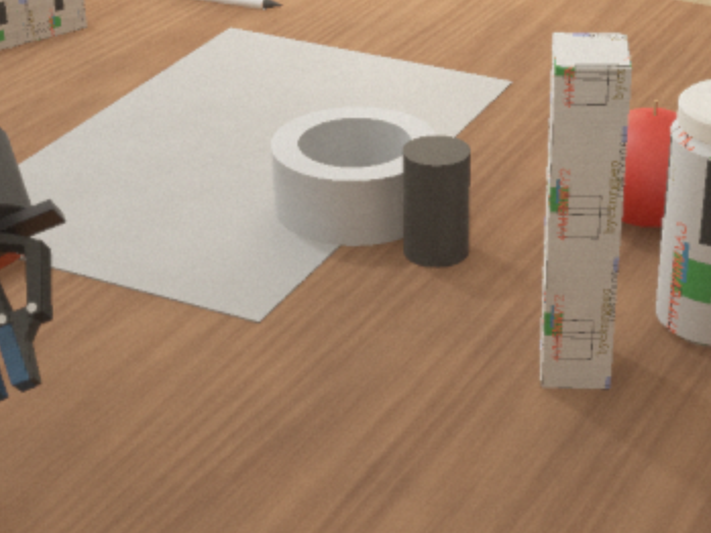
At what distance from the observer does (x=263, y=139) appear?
117.4 cm

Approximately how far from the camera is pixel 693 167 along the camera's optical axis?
2.850 ft

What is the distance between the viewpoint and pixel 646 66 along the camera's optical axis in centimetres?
127.9

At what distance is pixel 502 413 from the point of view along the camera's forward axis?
34.36 inches

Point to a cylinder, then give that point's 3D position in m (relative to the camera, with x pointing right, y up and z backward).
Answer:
[436, 200], at (0.051, 0.041, -0.986)

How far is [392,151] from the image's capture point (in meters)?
1.093

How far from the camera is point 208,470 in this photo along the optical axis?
0.837m

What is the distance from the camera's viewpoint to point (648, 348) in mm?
924
